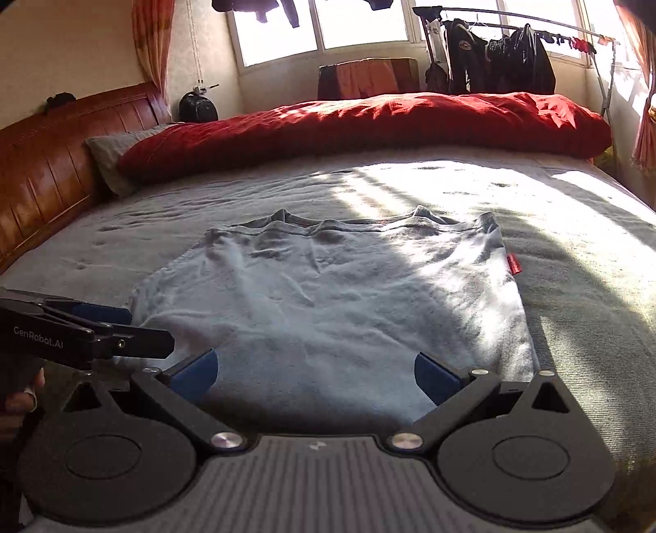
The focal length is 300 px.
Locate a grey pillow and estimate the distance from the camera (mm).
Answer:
(110, 160), 1068 mm

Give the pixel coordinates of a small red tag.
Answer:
(513,263)

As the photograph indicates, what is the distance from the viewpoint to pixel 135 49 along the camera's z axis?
1186mm

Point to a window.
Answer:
(320, 29)

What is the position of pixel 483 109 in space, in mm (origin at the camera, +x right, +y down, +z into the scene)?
(443, -465, 640)

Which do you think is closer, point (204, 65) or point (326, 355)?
point (326, 355)

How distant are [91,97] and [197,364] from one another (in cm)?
170.5

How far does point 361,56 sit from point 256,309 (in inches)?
99.72

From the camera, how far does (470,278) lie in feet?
0.759

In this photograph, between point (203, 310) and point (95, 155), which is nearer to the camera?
point (203, 310)

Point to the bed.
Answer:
[574,287]

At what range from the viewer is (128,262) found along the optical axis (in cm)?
41.8

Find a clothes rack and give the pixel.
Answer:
(571,26)

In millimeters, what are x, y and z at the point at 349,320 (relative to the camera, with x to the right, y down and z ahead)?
(23, 27, 220)

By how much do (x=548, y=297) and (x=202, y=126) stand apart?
1.263 metres

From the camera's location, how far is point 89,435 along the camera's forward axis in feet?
0.154

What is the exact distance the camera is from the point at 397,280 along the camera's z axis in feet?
0.823

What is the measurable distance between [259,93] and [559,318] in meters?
2.851

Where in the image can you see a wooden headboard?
(49, 172)

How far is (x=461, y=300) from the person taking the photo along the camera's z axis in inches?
8.41

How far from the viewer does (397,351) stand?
18.9 cm

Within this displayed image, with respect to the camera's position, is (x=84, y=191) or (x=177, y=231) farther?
(x=84, y=191)

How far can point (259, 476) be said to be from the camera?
0.153ft
